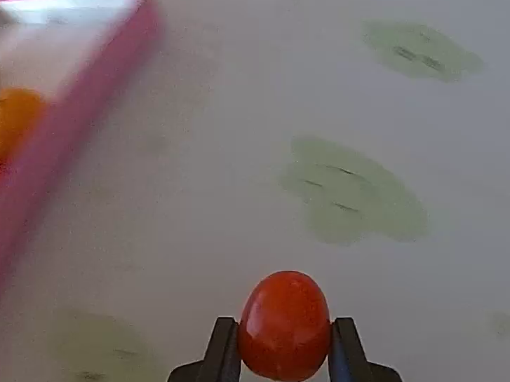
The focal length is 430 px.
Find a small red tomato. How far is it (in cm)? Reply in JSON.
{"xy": [286, 322], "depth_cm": 11.0}
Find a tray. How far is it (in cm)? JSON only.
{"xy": [33, 37], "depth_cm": 25.6}
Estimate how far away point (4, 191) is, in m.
0.160
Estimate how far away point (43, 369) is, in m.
0.156
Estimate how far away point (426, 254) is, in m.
0.165
